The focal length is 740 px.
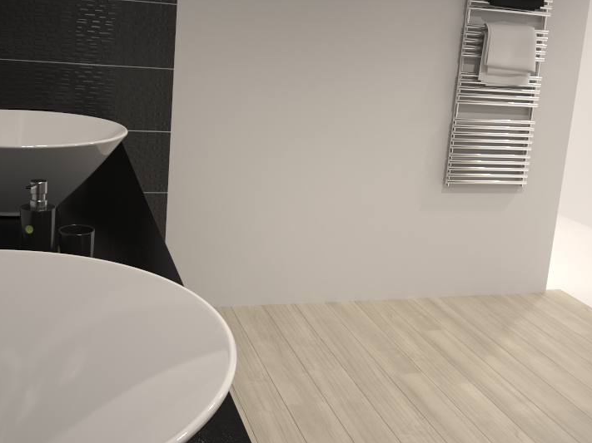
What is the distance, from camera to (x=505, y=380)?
10.1 ft

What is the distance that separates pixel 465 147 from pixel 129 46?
5.62ft

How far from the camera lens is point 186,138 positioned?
3.31m

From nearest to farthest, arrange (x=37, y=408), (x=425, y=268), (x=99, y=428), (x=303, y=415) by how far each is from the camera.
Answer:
(x=99, y=428) → (x=37, y=408) → (x=303, y=415) → (x=425, y=268)

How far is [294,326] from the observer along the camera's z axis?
136 inches

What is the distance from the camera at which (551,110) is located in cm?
385

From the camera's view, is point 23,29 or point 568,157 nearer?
point 23,29

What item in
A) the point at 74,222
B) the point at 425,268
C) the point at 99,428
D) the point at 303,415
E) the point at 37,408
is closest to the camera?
the point at 99,428

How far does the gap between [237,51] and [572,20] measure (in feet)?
5.83

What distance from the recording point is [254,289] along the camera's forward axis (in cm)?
362

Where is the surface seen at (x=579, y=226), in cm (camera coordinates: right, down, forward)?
(219, 4, 570)

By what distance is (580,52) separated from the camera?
150 inches

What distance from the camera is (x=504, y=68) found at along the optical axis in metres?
3.59

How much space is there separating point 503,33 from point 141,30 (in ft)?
5.69

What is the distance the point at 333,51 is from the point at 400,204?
2.83 ft

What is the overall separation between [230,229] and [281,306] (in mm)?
473

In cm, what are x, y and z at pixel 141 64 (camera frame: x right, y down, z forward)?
(-67, -68, 316)

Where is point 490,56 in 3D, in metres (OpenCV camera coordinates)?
(0.95, -0.81, 3.54)

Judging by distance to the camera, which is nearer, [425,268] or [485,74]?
[485,74]

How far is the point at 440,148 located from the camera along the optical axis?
3712 millimetres

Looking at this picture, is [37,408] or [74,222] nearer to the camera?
[37,408]

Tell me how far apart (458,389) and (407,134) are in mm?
1278

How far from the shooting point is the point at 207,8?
3173 mm
